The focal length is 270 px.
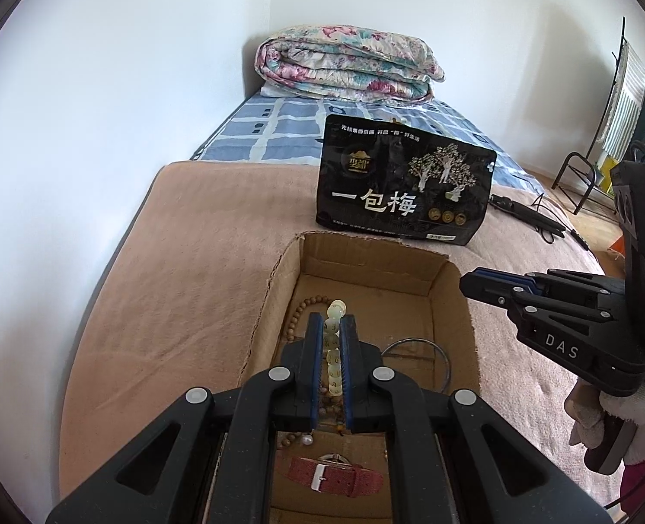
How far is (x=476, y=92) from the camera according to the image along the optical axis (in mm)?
1198

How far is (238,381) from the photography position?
0.700 ft

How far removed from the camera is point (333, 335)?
118 millimetres

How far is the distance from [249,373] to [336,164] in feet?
0.811

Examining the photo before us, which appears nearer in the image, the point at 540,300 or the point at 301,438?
the point at 540,300

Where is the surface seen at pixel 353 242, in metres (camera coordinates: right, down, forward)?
(0.031, -0.020, 0.264)

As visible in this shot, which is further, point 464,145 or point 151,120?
point 151,120

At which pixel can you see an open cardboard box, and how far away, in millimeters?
[453, 309], 233 millimeters

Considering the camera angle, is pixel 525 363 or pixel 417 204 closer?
pixel 525 363

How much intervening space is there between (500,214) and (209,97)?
0.749 m

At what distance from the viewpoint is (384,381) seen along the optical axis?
7.5 centimetres

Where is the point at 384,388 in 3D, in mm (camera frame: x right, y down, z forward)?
(18, 38, 72)

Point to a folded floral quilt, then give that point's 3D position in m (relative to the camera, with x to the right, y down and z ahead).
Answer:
(346, 63), at (0.085, -0.741, 0.792)

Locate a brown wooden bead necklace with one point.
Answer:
(298,314)

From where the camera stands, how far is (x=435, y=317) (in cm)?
26.5

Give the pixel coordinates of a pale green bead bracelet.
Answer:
(333, 353)

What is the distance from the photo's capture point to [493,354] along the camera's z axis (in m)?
0.246

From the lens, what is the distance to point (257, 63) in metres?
0.741

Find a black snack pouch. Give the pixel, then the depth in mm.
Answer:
[404,185], 319 mm

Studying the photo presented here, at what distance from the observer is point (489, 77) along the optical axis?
110.5 cm

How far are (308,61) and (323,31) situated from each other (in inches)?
5.20

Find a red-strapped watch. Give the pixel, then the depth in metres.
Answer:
(334, 477), 0.122 metres

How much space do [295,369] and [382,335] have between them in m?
0.188
